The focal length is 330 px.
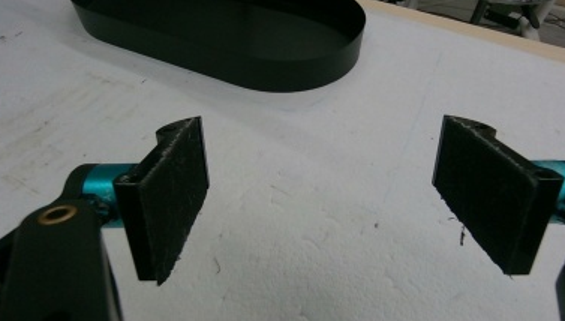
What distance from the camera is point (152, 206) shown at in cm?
7.5

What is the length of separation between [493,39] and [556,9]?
7.409ft

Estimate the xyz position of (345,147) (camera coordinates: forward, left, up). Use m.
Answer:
(0.222, -0.043, 0.009)

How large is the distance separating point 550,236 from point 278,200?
0.516 feet

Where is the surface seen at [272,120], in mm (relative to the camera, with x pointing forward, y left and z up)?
(240, 7, 29)

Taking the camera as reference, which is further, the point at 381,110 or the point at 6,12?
the point at 6,12

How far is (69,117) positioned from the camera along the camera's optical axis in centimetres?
23.9

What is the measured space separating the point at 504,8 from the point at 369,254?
2.135 metres

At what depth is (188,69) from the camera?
279 mm

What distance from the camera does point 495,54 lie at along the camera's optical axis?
30.5 centimetres

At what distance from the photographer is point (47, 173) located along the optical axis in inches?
8.12

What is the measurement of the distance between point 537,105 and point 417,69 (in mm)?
99

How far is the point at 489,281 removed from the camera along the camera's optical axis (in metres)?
0.162

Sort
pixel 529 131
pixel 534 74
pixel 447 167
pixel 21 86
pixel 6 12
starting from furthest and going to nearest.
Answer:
pixel 6 12
pixel 534 74
pixel 21 86
pixel 529 131
pixel 447 167

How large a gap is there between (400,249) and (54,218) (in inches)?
6.16

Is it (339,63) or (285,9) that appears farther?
(285,9)

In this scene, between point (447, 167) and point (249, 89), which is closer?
point (447, 167)

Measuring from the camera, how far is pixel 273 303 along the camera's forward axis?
156mm

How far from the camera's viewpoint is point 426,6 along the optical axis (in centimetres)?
179.2

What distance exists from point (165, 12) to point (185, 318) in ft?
1.025

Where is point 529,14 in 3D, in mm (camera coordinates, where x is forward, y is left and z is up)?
(860, -684, 405)

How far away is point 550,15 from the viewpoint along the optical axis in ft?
6.034

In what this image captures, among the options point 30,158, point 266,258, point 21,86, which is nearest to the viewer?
point 266,258
